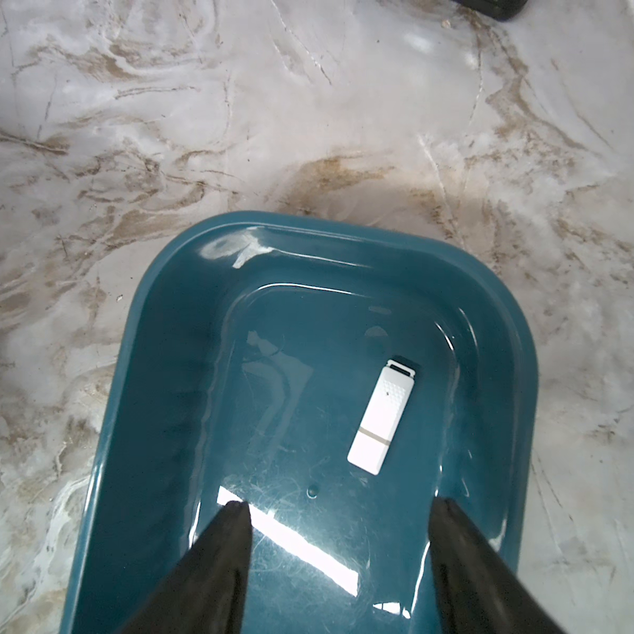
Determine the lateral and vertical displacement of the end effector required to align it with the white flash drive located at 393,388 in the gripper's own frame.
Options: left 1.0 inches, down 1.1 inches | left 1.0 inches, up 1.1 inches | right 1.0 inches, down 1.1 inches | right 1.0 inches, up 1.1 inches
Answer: right 1.0 inches, down 1.1 inches
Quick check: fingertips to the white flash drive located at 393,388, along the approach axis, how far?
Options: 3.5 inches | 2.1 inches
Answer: 3.5 inches
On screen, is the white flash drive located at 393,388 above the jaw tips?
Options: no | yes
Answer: yes
